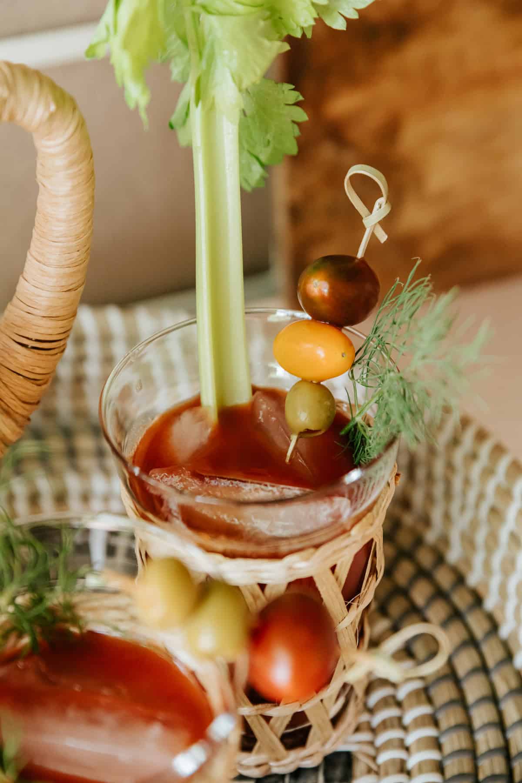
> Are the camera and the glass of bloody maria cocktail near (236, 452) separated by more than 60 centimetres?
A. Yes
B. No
B. No
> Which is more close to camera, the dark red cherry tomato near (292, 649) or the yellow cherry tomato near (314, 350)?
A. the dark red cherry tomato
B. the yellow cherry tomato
A. the dark red cherry tomato
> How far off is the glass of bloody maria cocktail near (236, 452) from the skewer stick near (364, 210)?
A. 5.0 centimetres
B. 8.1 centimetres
B. 8.1 centimetres
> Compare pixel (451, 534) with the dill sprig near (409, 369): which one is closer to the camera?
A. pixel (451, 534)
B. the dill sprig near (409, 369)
B. the dill sprig near (409, 369)
